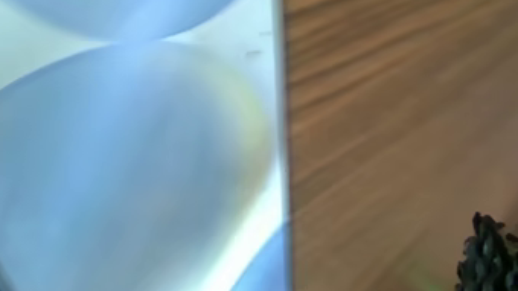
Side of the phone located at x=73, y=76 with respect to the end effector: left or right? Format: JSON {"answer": "left"}
